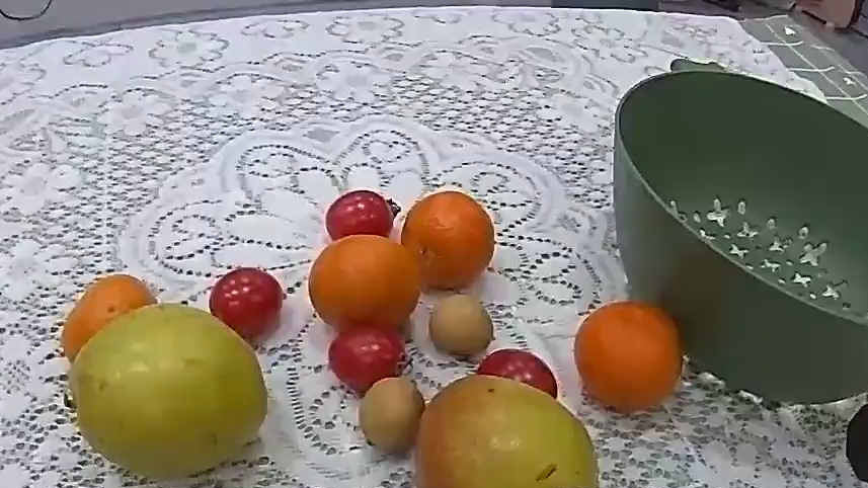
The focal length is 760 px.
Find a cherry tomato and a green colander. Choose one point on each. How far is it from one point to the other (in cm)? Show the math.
Cherry tomato: pixel (248, 299), depth ≈ 32.1 cm
Green colander: pixel (810, 267), depth ≈ 36.7 cm
Difference in the image plane ≈ 30.9 cm
Depth difference = 36.7 − 32.1 = 4.6 cm
Distance = √(difference in the image plane² + depth difference²) = √(30.9² + 4.6²) = 31.2 cm
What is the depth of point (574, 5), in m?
1.507
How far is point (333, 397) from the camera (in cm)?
30.9
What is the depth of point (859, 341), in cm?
23.3
